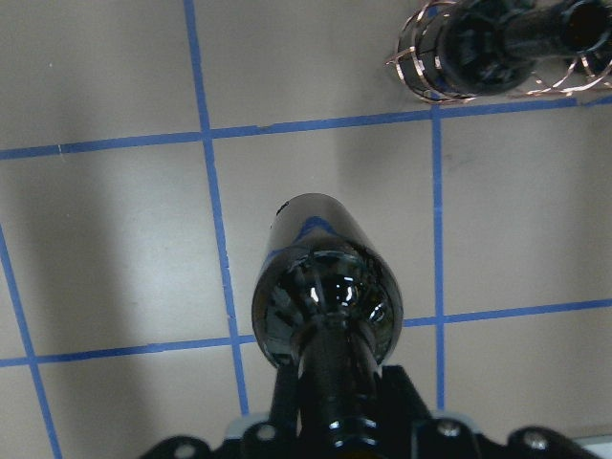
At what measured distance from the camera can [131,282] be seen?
501 mm

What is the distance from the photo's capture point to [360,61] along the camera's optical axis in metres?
0.455

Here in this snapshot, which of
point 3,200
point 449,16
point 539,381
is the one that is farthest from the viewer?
point 539,381

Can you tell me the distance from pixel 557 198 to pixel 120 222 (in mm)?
488

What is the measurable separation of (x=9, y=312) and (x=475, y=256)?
540 millimetres

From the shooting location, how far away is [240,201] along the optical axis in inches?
19.04

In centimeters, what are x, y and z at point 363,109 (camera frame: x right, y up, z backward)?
(5.5, 12.4, -46.6)

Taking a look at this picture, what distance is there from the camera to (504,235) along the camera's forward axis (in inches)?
19.89

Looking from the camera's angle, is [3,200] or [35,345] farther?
[35,345]

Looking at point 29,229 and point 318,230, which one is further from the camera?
point 29,229

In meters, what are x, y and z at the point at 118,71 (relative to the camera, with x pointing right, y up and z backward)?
(-0.196, 0.158, -0.447)

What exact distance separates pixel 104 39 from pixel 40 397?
420 millimetres

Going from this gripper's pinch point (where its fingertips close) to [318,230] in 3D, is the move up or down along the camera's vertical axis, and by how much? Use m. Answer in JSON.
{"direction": "up", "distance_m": 0.058}

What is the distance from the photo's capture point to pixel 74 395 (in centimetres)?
53.1

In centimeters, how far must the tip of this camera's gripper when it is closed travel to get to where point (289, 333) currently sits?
3.8

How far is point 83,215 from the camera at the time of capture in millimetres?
481

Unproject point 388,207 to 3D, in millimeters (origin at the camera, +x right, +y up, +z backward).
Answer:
(86, 21, -492)

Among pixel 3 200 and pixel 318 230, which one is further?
pixel 3 200

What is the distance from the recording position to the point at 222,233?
491 millimetres

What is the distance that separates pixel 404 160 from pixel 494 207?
0.389 feet

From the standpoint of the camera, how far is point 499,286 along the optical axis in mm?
520

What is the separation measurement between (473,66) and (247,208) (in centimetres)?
27.4

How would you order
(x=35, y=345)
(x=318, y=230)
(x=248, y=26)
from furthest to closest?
(x=35, y=345) > (x=248, y=26) > (x=318, y=230)

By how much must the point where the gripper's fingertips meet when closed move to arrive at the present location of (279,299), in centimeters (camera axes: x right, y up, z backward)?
(-2.5, 2.8, -3.6)

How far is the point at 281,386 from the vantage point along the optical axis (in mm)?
140

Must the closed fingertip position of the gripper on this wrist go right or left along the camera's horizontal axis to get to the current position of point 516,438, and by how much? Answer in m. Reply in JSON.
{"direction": "right", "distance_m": 0.039}

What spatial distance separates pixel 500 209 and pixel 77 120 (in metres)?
0.466
